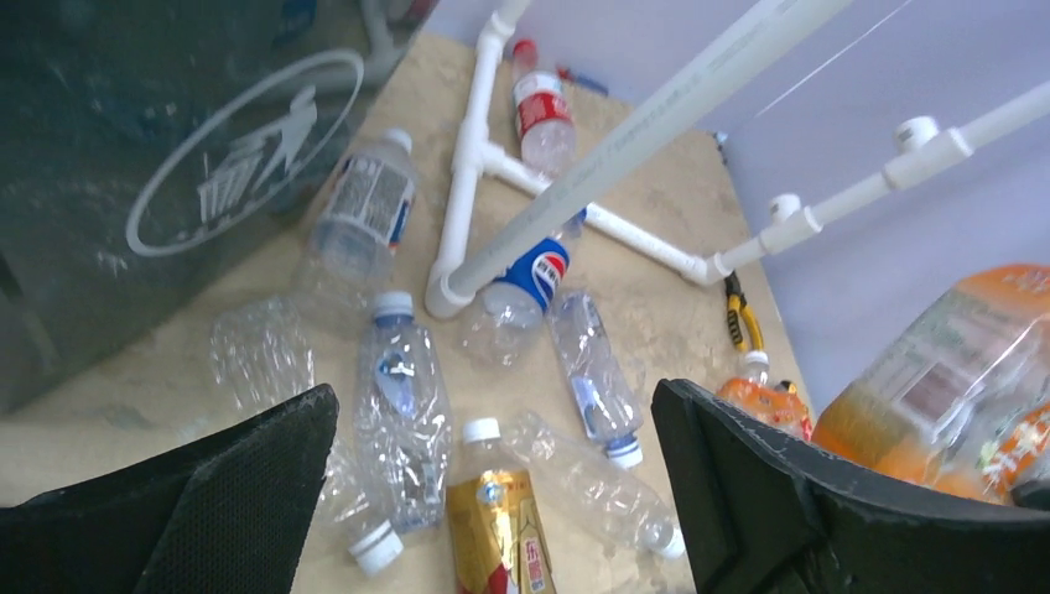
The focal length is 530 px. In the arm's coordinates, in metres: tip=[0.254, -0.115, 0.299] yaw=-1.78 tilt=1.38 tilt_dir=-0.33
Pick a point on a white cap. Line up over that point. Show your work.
White cap: at (377, 550)
Going straight down, the gripper lands at: (291, 507)
Offset right in the image ≈ 0.051 m
Offset up in the image ≈ -0.026 m
Image right, in the arm's axes = (cos(yaw), sin(yaw)) = (cos(-1.78), sin(-1.78)) = (-0.208, -0.978)
Image up, in the arm's axes = (-sin(yaw), cos(yaw)) = (0.978, -0.208)
Move = offset right × image right + offset up × image up = 0.051 × (-0.208, -0.978) + (-0.026) × (0.978, -0.208) = (-0.036, -0.044) m
Target = tip + move = (0.254, -0.115) + (-0.036, -0.044) = (0.218, -0.159) m
Length of the move = √((-0.036)² + (-0.044)²) = 0.057 m
Lined up to begin with (within 0.02 m)? 0.057 ≥ 0.02, so no
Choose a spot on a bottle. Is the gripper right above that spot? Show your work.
Bottle: at (500, 551)
Going straight down, the gripper lands at: (291, 507)
Offset right in the image ≈ 0.132 m
Offset up in the image ≈ -0.025 m
Image right, in the arm's axes = (cos(yaw), sin(yaw)) = (cos(-1.78), sin(-1.78)) = (-0.208, -0.978)
Image up, in the arm's axes = (-sin(yaw), cos(yaw)) = (0.978, -0.208)
Move = offset right × image right + offset up × image up = 0.132 × (-0.208, -0.978) + (-0.025) × (0.978, -0.208) = (-0.052, -0.124) m
Target = tip + move = (0.254, -0.115) + (-0.052, -0.124) = (0.202, -0.239) m
Length of the move = √((-0.052)² + (-0.124)²) = 0.134 m
Lined up (within 0.02 m)? 0.134 ≥ 0.02, so no
